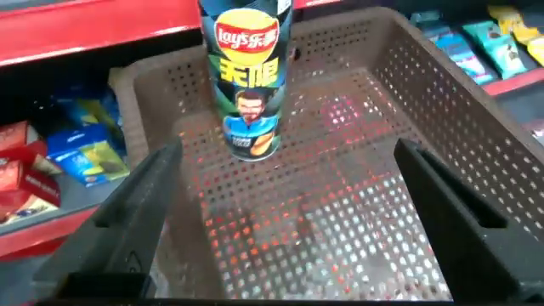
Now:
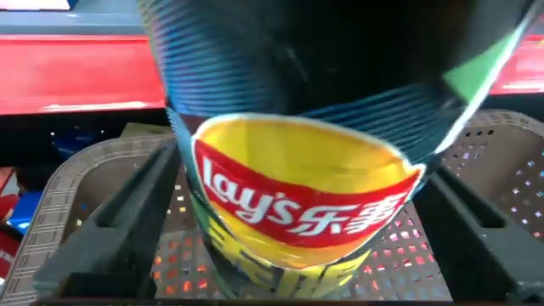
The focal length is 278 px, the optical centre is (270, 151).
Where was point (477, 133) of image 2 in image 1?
[360, 23]
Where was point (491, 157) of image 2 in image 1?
[373, 39]
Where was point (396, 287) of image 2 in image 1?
[322, 124]
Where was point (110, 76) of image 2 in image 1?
[133, 18]
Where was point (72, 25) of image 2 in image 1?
out of view
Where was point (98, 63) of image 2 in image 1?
[125, 10]
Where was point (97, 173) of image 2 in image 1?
[139, 80]
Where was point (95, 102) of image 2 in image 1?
[128, 36]
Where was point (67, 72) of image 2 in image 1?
[108, 19]
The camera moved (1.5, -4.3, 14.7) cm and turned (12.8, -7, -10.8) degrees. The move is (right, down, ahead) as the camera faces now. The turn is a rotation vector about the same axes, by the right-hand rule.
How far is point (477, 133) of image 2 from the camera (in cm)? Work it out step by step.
Match in image 1: (360, 23)
Lens distortion: small
Corrected for the turn = (360, 23) rotated by (-12.8, 7, 10.8) degrees = (408, 109)
Disparity in x = 408 - 477 = -69 px
Pixels from centre = 408 - 270 = 138 px
Depth = (focal length · move right - pixels from centre · move ahead) / disparity = (278 · 1.5 - 138 · 14.7) / (-69) = (417 - 2028.6) / (-69) = -1611.6 / (-69) = 23.4 cm
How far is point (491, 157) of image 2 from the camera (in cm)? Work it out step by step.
Match in image 1: (373, 39)
Lens distortion: small
Corrected for the turn = (373, 39) rotated by (-12.8, 7, 10.8) degrees = (420, 126)
Disparity in x = 420 - 491 = -71 px
Pixels from centre = 420 - 270 = 150 px
Depth = (focal length · move right - pixels from centre · move ahead) / disparity = (278 · 1.5 - 150 · 14.7) / (-71) = (417 - 2205) / (-71) = -1788 / (-71) = 25.2 cm
